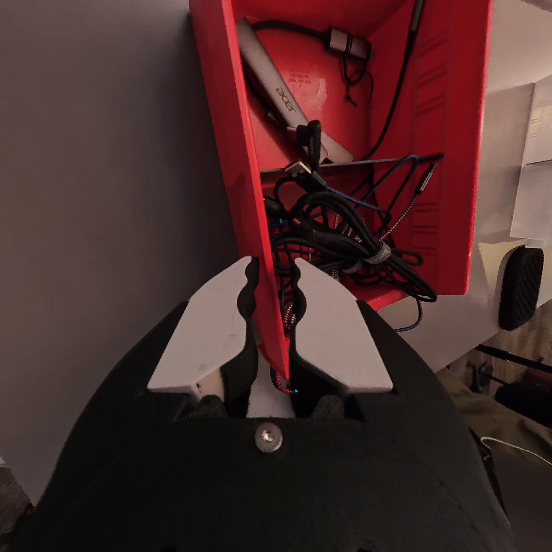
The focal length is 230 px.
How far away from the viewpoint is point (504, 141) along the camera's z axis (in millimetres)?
396

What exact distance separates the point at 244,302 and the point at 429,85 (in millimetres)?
267

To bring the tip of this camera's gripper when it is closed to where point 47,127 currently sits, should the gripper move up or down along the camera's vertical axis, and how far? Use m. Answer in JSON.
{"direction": "up", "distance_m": 0.092}

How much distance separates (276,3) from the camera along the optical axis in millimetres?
186

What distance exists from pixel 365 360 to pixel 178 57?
0.814ft

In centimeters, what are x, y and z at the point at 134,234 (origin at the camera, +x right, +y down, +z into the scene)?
(-11.6, -3.4, 19.1)

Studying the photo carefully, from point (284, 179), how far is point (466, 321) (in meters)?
0.482

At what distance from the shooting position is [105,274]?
18.7 centimetres

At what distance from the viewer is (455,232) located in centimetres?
22.6

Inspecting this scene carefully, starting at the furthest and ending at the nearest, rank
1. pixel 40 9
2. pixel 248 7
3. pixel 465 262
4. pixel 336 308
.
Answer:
pixel 465 262
pixel 248 7
pixel 40 9
pixel 336 308

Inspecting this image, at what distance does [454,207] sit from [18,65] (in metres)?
0.348

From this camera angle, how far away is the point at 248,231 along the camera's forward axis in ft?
0.512

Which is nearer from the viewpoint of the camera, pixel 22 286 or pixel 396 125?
pixel 22 286

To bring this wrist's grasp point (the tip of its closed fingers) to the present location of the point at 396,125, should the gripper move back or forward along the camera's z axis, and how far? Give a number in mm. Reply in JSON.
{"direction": "forward", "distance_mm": 101}

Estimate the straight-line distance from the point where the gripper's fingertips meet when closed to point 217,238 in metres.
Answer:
0.098

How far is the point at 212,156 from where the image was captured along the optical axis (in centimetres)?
20.5

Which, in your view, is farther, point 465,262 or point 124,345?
point 465,262

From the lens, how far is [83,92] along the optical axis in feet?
0.530

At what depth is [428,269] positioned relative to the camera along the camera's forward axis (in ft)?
0.835

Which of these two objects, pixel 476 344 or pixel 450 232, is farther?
pixel 476 344

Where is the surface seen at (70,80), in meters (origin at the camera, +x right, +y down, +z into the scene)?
(-0.140, -0.133, 0.158)

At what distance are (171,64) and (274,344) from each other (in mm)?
229

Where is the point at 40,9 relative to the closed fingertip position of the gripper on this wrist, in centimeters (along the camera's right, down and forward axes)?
(-14.8, -15.9, 0.2)

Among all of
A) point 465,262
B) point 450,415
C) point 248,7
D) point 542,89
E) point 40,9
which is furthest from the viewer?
point 542,89

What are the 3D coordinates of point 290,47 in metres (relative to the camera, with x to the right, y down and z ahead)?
(0.013, -0.210, 0.212)

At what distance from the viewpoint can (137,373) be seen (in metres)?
0.067

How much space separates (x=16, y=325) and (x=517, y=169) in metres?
0.726
